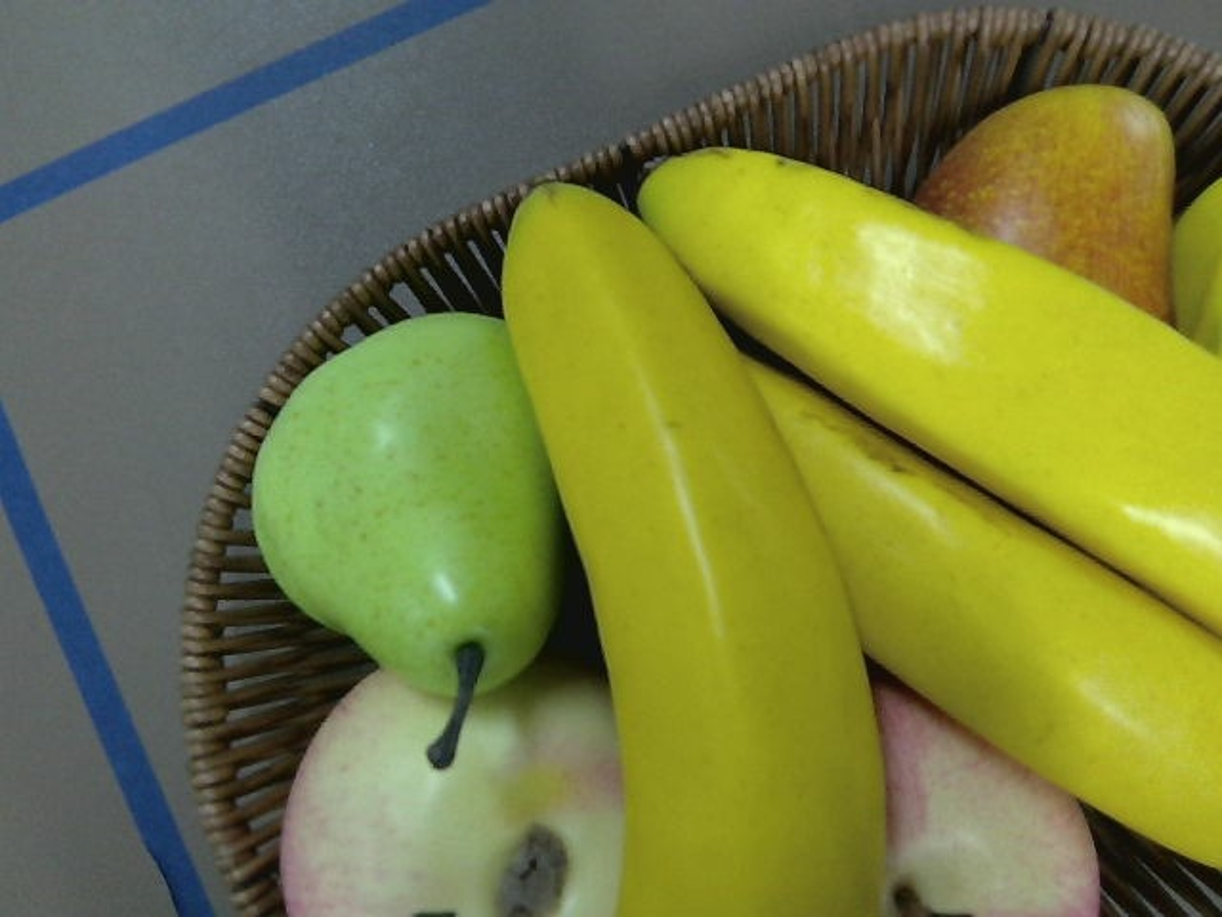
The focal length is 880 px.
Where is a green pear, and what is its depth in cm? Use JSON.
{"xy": [405, 501], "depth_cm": 16.0}
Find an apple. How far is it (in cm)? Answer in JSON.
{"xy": [510, 831], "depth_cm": 16.0}
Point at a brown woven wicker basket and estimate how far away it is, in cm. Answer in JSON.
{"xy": [871, 106], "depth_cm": 22.1}
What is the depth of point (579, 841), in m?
0.163
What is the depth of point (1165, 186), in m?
0.194
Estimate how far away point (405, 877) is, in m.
0.157
